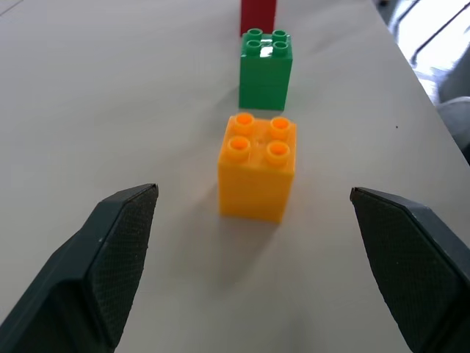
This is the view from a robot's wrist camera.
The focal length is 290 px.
Of the statements the orange-yellow cube @ (257, 157) is nearer or the green cube @ (266, 53) is nearer, regarding closeness to the lens, which one holds?
Answer: The orange-yellow cube is nearer.
A curtain is lowered over the photo from its top edge. Which of the orange-yellow cube @ (257, 157) or the green cube @ (266, 53) gets covered first?
Answer: The green cube.
